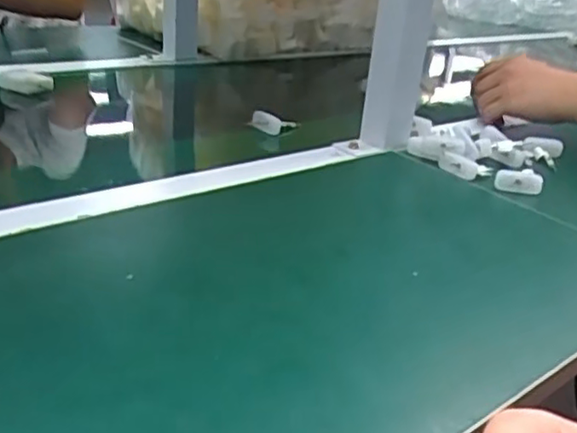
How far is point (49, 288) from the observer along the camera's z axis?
37.8 centimetres

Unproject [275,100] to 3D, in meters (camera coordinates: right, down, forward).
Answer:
(-0.022, -0.204, 1.121)

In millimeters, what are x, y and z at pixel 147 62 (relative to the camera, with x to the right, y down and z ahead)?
(-203, -222, 925)

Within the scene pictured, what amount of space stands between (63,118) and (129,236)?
73.3 centimetres

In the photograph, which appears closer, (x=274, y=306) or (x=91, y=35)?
(x=274, y=306)

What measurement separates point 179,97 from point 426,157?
49.7 centimetres

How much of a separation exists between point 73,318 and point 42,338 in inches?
0.79

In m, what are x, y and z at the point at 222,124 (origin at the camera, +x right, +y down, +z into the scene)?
(-0.115, -0.160, 1.107)

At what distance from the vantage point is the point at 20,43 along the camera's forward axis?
1120 millimetres

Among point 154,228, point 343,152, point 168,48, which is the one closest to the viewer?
point 154,228

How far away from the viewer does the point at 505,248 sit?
0.499 m

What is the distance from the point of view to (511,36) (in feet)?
4.804

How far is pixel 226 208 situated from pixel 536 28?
1260 mm

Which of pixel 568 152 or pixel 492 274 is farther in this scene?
pixel 568 152

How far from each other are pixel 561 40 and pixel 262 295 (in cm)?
132.6

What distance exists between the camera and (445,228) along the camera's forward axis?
0.520m

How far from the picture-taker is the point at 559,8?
152.1 centimetres

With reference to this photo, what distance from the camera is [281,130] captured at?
0.714 metres

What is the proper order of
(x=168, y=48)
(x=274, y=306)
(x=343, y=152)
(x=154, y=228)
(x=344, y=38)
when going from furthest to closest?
(x=344, y=38)
(x=168, y=48)
(x=343, y=152)
(x=154, y=228)
(x=274, y=306)

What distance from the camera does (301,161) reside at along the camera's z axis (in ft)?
2.075

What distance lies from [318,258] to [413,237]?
0.289 ft

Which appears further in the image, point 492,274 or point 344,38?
point 344,38

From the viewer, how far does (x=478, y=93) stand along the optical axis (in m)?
0.764
